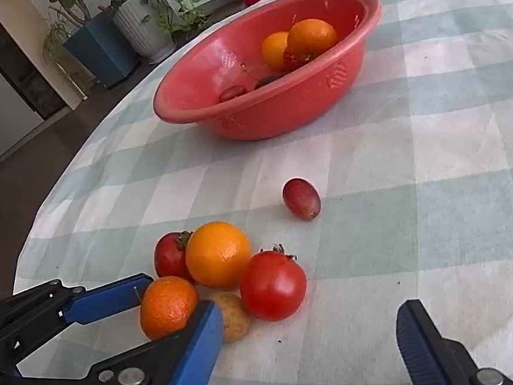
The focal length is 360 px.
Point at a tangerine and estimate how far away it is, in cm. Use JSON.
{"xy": [218, 248], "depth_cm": 18.7}
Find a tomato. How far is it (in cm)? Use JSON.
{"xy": [274, 280], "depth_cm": 16.5}
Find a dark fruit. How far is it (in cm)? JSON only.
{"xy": [300, 197], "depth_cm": 20.3}
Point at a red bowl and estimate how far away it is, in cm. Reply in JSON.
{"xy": [281, 106], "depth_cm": 22.5}
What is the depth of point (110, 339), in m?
0.215
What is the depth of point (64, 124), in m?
2.473
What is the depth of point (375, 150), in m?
0.221
